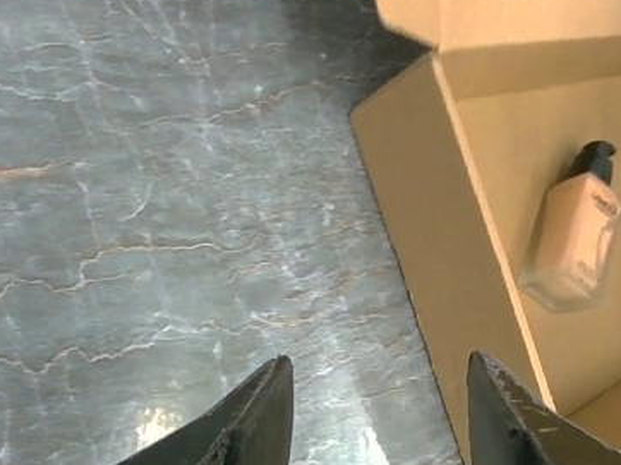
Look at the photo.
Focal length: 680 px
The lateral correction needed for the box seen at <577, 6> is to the right.
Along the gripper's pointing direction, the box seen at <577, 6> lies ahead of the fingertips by 0.205 m.
